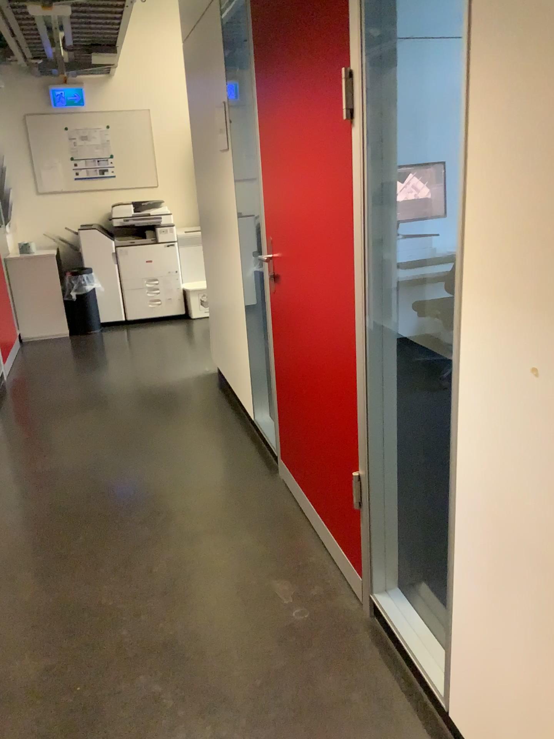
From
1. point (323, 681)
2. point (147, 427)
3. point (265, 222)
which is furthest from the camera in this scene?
point (147, 427)

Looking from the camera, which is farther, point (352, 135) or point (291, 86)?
point (291, 86)

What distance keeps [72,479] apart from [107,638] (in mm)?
1154

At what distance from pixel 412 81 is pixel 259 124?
0.92 meters

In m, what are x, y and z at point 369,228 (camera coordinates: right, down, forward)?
(0.24, -0.35, 1.59)

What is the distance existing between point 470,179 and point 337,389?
3.29 ft

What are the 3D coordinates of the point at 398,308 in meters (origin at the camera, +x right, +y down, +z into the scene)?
(0.34, -0.14, 1.68)

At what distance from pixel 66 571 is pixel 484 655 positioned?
1.59m

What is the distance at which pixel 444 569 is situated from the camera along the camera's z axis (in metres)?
1.97

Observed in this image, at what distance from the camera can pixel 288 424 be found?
2.61 m

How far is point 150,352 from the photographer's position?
16.2ft

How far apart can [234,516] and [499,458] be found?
164 centimetres

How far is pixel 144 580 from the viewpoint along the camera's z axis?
2211mm

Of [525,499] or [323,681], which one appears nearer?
[525,499]

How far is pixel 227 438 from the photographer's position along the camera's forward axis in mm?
3314

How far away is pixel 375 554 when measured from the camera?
189 centimetres

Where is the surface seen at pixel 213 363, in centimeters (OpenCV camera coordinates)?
(-45, 2, 444)

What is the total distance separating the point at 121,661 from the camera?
6.07ft

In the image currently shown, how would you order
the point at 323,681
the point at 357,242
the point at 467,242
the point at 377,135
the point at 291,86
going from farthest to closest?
the point at 291,86 → the point at 323,681 → the point at 357,242 → the point at 377,135 → the point at 467,242

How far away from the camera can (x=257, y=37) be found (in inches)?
87.0

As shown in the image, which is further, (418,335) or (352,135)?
(418,335)

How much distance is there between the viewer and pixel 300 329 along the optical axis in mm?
2281

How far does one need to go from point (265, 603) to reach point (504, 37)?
69.6 inches
